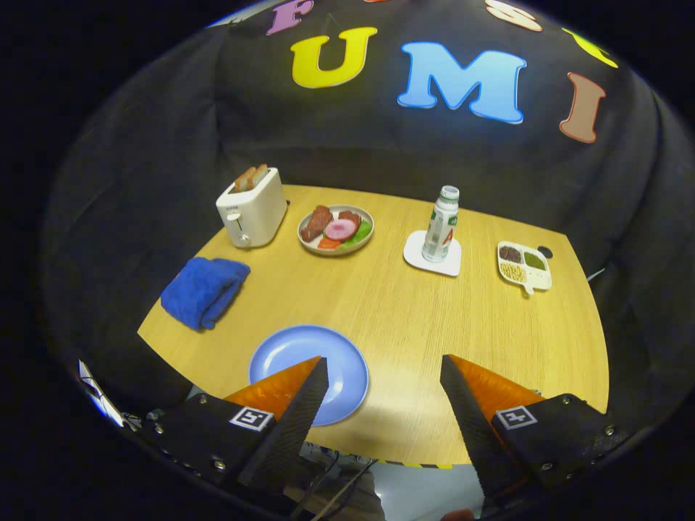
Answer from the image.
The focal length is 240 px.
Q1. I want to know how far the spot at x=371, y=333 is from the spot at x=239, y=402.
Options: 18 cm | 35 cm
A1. 35 cm

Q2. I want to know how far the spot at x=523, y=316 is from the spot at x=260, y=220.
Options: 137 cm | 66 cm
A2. 66 cm

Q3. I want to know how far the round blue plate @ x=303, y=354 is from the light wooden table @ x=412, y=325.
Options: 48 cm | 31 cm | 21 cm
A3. 21 cm

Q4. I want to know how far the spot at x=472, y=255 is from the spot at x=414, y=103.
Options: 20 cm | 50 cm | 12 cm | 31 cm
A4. 50 cm

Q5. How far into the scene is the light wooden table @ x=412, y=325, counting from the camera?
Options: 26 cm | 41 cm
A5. 41 cm

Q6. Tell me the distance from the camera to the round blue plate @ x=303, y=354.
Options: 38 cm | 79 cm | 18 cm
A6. 38 cm

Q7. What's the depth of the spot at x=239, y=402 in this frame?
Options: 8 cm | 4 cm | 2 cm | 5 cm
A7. 8 cm

